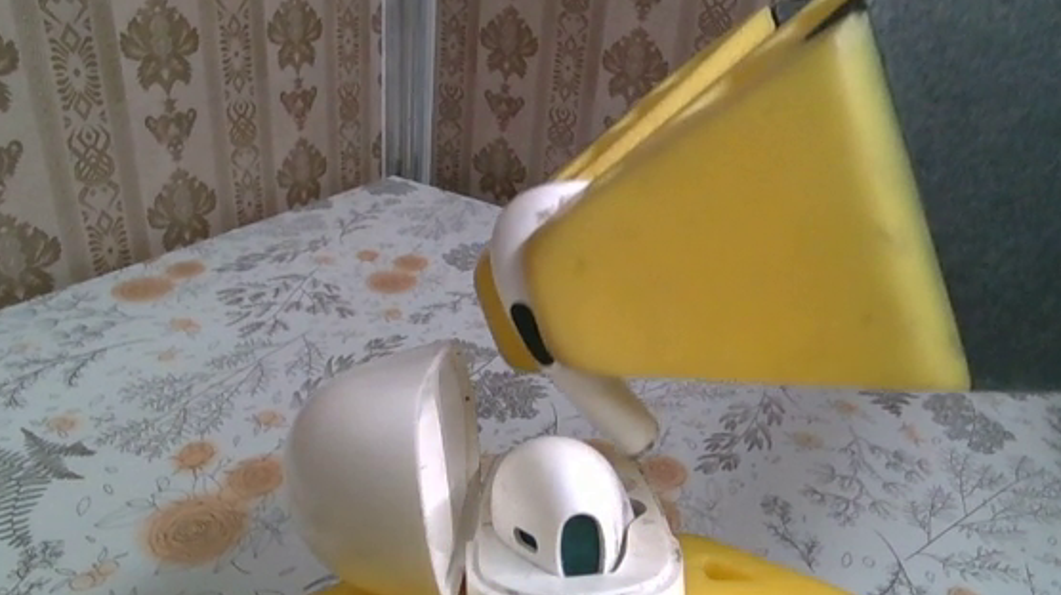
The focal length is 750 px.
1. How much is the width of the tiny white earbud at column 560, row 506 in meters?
0.013 m.
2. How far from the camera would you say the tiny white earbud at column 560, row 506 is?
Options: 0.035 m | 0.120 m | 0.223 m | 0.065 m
0.065 m
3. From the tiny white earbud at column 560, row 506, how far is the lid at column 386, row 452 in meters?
0.016 m.
